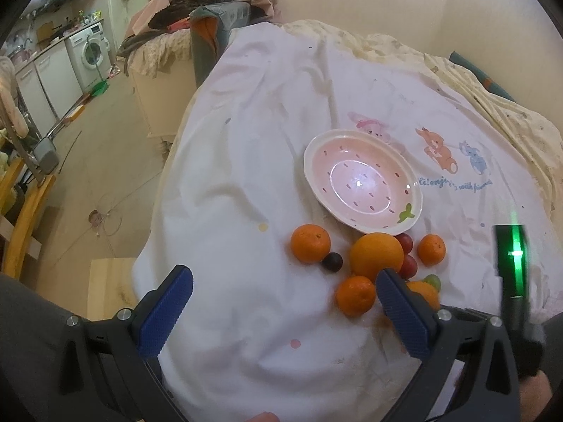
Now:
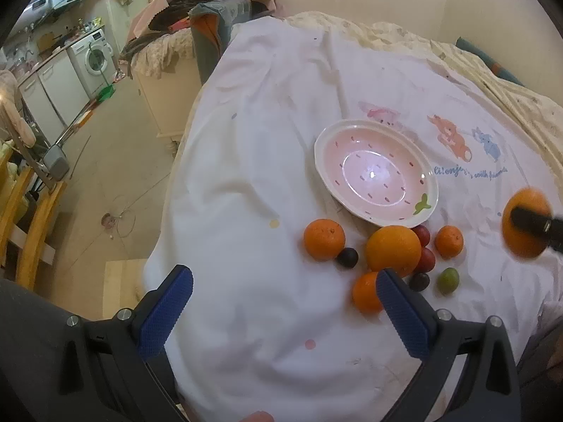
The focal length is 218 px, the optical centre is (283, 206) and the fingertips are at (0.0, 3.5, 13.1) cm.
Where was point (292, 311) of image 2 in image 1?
[278, 311]
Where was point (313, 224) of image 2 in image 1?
[300, 229]
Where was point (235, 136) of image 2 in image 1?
[228, 140]
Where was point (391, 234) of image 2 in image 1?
[375, 241]
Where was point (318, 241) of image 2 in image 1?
[304, 245]
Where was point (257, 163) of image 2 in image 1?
[248, 169]
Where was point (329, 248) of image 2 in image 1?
[315, 252]
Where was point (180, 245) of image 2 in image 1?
[170, 245]
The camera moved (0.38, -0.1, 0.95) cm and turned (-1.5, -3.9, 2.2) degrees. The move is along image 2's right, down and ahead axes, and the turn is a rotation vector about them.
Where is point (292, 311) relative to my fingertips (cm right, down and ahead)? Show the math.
Match in image 1: (278, 311)
Lens distortion: small
With the camera's turn undone = (278, 311) rotated by (1.5, 3.9, -2.2) degrees = (297, 304)
Parallax in y = 304 - 311 = -7 px, too small to triangulate
Estimated depth ~ 18.0 cm
Right of the camera ~ 0.8 cm
Down from the camera ~ 9.5 cm
From the fingertips = (right, down, depth) - fingertips = (0.8, 9.5, 18.0) - (0.0, 3.5, 13.1) = (0.8, 6.0, 4.9) cm
Between the fingers? no
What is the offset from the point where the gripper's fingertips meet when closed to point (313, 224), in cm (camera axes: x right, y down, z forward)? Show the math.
Match in image 1: (300, 229)
Lens distortion: small
With the camera's turn undone = (300, 229) rotated by (1.5, 3.9, -2.2) degrees = (316, 222)
Parallax in x = 316 - 313 = 3 px, too small to triangulate
Estimated depth ~ 21.9 cm
Right of the camera = (x - centre x) * depth / focal length = (313 - 283) * 21.9 / 218 = 3.0 cm
Down from the camera = (y - centre y) * depth / focal length = (224 - 206) * 21.9 / 218 = 1.8 cm
From the fingertips = (right, down, depth) - fingertips = (3.0, 1.8, 21.9) - (0.0, 3.5, 13.1) = (3.0, -1.7, 8.8) cm
Between the fingers? no
